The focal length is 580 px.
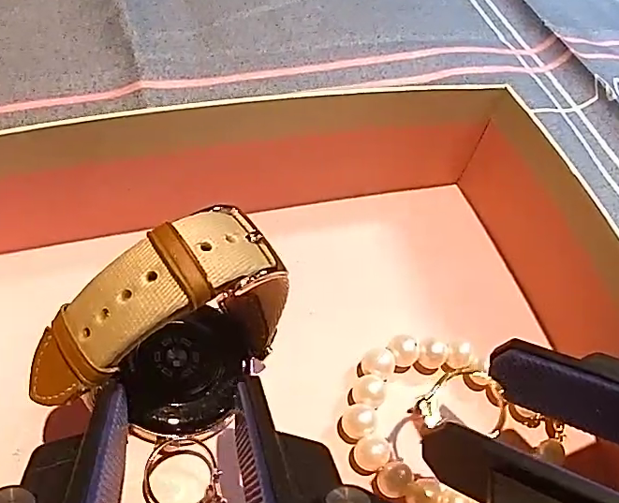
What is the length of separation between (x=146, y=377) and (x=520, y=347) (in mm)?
93

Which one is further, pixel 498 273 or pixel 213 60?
pixel 213 60

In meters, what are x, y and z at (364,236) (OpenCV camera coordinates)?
(0.019, -0.005, 0.195)

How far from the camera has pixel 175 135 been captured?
14.9cm

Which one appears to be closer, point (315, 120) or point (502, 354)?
point (502, 354)

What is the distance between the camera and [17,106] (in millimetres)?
189

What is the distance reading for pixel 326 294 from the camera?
0.585 feet

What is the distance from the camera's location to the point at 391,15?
0.274 meters

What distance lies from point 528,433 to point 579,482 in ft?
0.235

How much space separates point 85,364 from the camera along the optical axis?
4.12 inches

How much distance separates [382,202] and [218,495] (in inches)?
4.58

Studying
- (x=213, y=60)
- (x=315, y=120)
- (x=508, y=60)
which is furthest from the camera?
(x=508, y=60)

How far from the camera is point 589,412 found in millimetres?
121

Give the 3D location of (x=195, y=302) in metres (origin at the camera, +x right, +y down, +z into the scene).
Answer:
(-0.021, 0.009, 0.106)

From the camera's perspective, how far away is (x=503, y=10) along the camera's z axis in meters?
0.311

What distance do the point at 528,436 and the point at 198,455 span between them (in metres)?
0.100

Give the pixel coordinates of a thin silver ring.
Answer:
(176, 480)

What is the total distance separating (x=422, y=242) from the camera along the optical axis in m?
0.200

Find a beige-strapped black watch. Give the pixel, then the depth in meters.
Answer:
(174, 309), 0.105 meters
